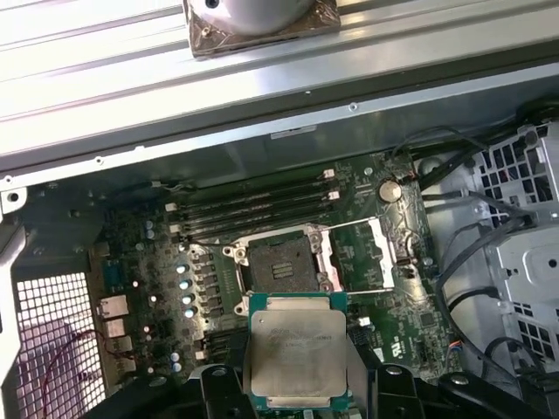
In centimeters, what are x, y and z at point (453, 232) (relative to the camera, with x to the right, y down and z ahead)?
(17.2, 1.9, 33.7)

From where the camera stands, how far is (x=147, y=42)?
0.37 m

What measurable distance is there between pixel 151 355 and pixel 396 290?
233 millimetres

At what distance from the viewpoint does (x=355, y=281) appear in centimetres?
32.2

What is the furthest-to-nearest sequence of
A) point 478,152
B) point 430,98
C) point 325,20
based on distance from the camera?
point 325,20, point 478,152, point 430,98

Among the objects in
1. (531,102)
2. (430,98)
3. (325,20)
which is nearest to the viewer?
(430,98)

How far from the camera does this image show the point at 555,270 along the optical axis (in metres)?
0.24

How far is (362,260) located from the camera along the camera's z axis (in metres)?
0.32

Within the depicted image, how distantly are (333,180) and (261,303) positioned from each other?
0.18 m

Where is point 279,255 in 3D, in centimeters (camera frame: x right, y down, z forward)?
(0.2, 3.9, 32.3)

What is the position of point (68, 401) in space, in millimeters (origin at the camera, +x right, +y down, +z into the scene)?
(-147, 132, 241)

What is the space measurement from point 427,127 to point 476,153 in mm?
85

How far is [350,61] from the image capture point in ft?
1.18

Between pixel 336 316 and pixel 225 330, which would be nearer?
pixel 336 316

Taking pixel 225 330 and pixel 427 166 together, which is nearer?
pixel 225 330

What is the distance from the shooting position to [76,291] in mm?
275

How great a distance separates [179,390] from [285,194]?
23.6 cm

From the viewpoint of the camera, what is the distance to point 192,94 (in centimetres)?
36.4

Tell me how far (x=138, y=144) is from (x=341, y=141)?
0.509ft

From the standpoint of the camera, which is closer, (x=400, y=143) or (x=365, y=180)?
(x=400, y=143)

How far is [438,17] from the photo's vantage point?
36.3 centimetres

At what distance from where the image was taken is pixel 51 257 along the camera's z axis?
0.24 meters

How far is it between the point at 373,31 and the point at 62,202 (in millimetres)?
336
